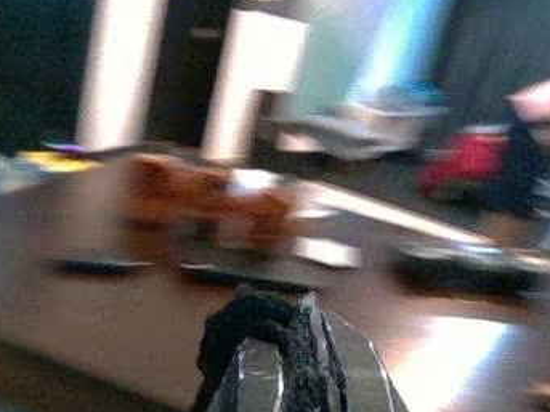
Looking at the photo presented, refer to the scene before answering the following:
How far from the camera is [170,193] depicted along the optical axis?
2.718 feet

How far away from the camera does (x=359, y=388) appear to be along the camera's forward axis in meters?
0.087

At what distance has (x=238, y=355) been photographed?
0.092m

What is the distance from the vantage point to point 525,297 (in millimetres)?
909

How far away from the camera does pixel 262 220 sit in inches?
32.57

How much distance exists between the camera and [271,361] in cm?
9.2

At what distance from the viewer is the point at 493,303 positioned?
0.864m
